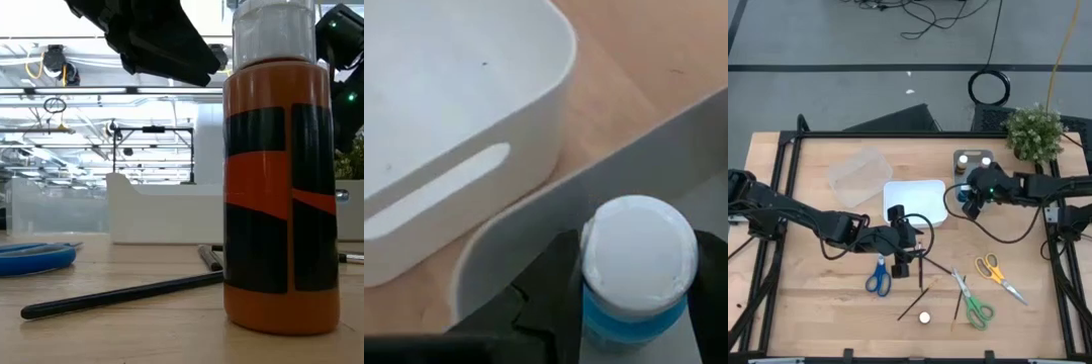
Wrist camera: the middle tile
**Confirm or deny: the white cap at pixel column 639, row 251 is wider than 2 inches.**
No.

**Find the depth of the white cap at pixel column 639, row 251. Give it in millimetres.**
87 millimetres.

